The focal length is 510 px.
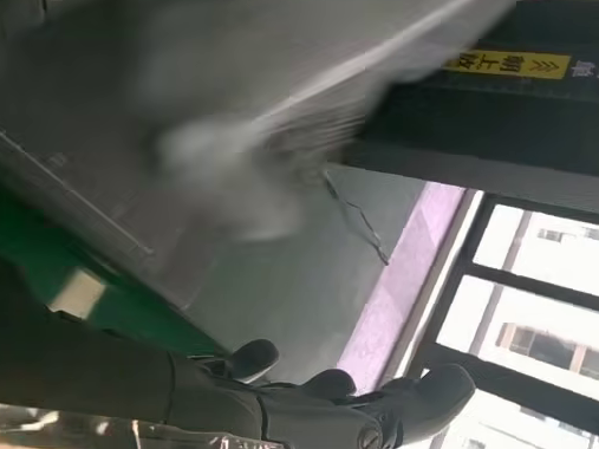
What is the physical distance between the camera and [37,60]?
23.8 cm

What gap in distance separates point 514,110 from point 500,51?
0.156ft

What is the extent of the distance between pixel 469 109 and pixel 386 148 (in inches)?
2.03

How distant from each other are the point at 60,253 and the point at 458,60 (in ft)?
0.826

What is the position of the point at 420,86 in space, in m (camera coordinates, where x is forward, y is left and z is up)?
(0.309, -0.074, 0.083)

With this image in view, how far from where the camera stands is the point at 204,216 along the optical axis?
1.121 feet

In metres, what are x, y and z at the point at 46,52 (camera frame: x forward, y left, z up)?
(0.240, 0.113, 0.077)

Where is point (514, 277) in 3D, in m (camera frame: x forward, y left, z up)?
(1.907, -0.834, -0.203)

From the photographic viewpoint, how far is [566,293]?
6.011 ft

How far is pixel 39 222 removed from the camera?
26.2 cm

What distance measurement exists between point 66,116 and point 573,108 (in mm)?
254

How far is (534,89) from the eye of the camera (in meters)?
0.275

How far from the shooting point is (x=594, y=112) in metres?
0.252

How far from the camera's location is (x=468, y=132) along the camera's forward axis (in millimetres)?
278

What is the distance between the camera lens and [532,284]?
188.1 centimetres

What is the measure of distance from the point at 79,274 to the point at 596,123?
0.283 meters

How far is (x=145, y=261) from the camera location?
314 millimetres

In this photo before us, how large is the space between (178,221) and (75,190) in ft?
0.231
